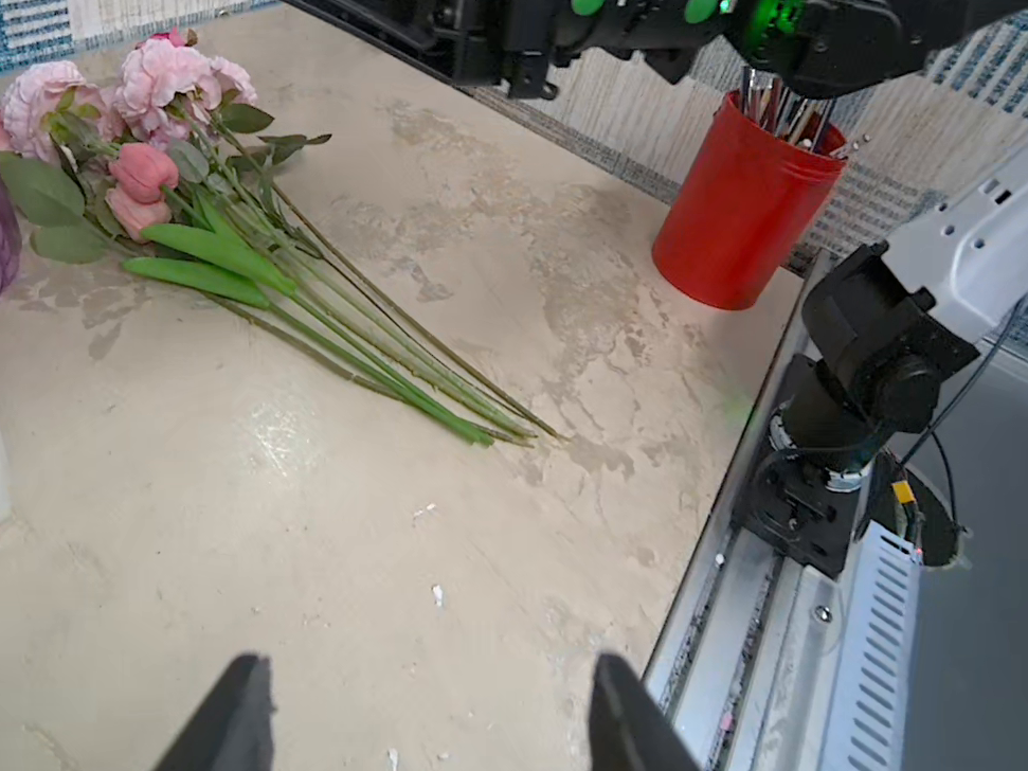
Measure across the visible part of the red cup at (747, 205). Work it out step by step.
Actual size ≈ 15.0 cm
Endpoints: (701, 302), (780, 139)
Size in pixels = √((780 - 701)² + (302 - 139)²) = 181 px
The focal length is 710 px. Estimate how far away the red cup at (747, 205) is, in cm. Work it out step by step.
Depth = focal length · actual size / size in pixels = 710 · 15.0 / 181 = 58.8 cm
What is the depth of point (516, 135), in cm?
81.6
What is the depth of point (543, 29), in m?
0.26
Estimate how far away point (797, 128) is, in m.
0.62
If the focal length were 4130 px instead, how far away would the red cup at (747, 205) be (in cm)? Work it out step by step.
Depth = focal length · actual size / size in pixels = 4130 · 15.0 / 181 = 342.3 cm
